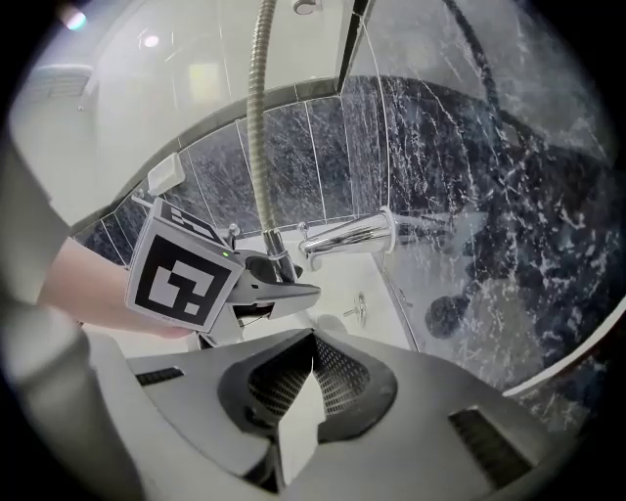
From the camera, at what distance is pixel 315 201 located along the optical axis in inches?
19.91

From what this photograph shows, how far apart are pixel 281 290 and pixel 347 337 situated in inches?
3.32

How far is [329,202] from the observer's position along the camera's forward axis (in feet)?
1.659

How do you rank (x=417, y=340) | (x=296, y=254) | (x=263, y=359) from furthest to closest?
(x=296, y=254), (x=417, y=340), (x=263, y=359)

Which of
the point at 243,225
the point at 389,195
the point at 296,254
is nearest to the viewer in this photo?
the point at 389,195

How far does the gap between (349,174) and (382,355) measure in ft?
1.662

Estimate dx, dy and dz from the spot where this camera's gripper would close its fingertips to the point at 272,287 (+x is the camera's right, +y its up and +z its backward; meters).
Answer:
(-0.036, 0.019, -0.038)

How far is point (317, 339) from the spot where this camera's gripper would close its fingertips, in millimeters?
18

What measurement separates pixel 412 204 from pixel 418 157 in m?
0.048

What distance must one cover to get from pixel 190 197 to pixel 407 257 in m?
0.754

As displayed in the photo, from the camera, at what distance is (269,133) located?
14.98 inches

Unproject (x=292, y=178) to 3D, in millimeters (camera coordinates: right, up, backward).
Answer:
(-73, 253, -463)

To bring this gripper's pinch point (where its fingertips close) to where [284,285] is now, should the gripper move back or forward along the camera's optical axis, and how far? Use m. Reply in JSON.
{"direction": "forward", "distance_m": 0.053}

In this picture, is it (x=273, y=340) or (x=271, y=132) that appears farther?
(x=271, y=132)

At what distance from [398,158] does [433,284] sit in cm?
14.2

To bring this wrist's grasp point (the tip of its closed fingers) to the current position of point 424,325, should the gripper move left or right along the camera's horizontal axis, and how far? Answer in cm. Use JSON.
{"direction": "right", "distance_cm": 12.5}

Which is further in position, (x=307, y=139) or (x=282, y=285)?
(x=307, y=139)

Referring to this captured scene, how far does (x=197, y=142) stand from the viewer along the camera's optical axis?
1.226 feet

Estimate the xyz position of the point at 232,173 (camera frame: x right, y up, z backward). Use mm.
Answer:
(-293, 285, -449)

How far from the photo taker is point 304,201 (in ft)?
1.662

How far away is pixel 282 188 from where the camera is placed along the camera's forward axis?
482mm

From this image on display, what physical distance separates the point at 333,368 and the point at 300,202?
505mm

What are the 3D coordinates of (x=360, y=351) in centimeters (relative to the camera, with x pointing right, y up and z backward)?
(2.5, -5.3, -6.9)

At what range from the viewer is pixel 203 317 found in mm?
87

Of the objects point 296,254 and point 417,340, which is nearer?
point 417,340

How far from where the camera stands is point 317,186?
18.75 inches

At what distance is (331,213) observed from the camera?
1.742ft
